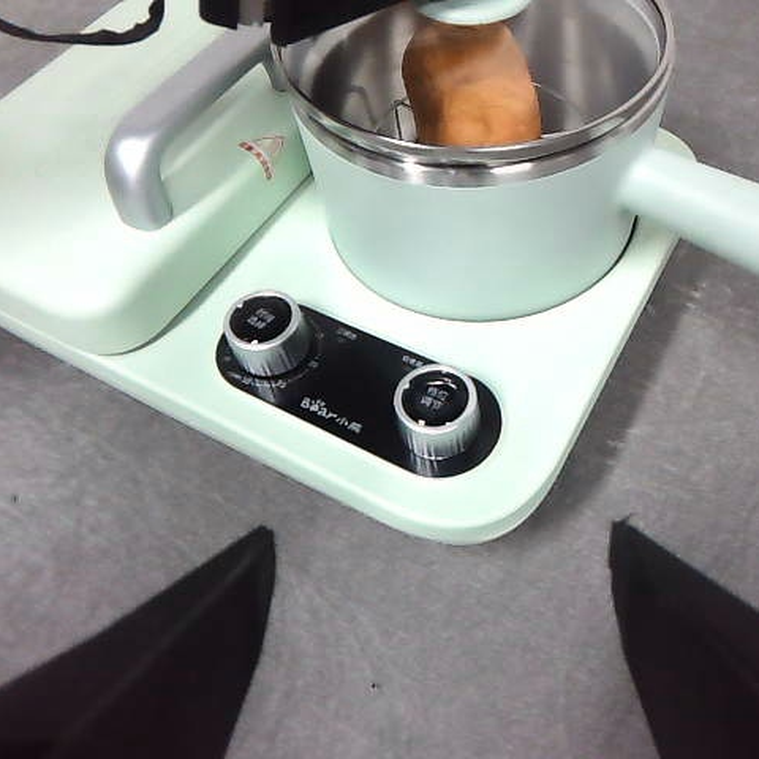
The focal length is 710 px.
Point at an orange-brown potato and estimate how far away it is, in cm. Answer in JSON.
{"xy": [470, 87], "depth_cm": 28.7}
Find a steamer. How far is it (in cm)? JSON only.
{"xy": [473, 237], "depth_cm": 27.8}
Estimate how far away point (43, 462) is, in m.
0.36
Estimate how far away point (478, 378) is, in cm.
30.7
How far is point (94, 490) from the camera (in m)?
0.35
